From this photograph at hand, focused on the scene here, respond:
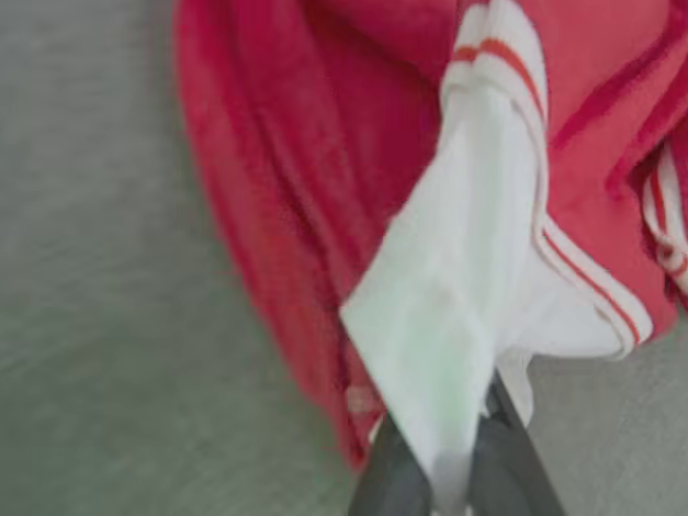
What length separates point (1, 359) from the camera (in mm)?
130

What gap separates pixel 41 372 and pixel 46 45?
3.11 inches

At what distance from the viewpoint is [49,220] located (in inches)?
5.45

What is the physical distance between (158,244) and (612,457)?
17.9 cm

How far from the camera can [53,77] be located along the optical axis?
14.5cm

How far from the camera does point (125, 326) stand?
0.139 m

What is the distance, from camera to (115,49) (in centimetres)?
15.2

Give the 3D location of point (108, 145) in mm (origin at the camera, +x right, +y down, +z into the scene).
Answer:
(-57, -28, 146)

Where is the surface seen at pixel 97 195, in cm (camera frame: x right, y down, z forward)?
(-5.8, -1.5, 14.3)

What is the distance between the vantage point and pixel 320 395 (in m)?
0.149

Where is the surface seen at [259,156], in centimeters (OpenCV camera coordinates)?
(-2.2, -2.7, 15.0)

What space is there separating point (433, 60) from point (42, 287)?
0.377ft

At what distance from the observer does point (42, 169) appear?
0.140 m

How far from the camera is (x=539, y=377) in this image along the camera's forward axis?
18.3cm

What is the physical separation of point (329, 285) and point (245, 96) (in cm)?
5.5

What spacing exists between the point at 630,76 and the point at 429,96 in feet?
0.206

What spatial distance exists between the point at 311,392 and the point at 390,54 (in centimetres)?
10.1

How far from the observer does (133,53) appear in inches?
6.02
